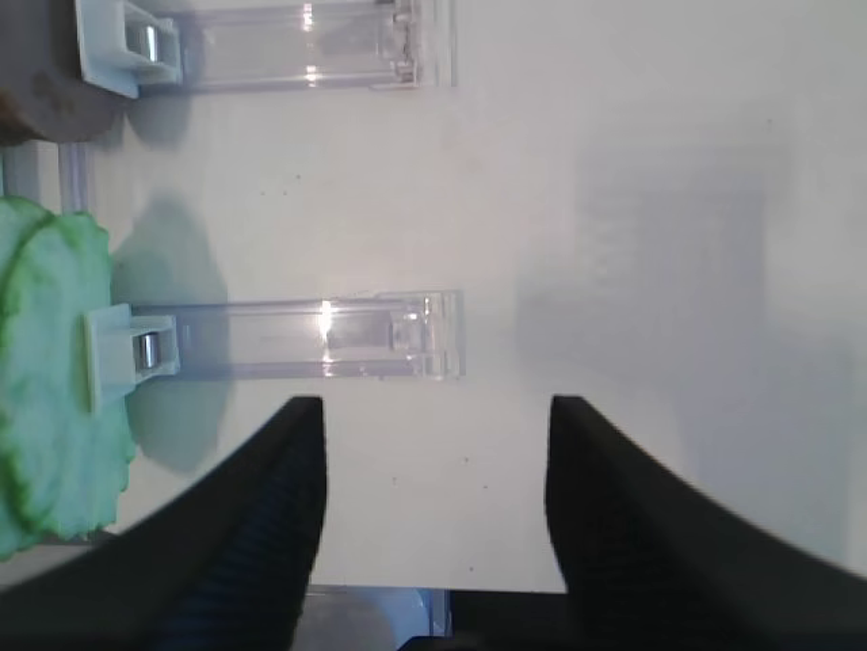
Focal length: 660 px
<question>Looking down the gripper's axis, how far ahead of the tips is the lettuce? No need to be exact. Don't use digits.</question>
<answer>Ten centimetres.</answer>
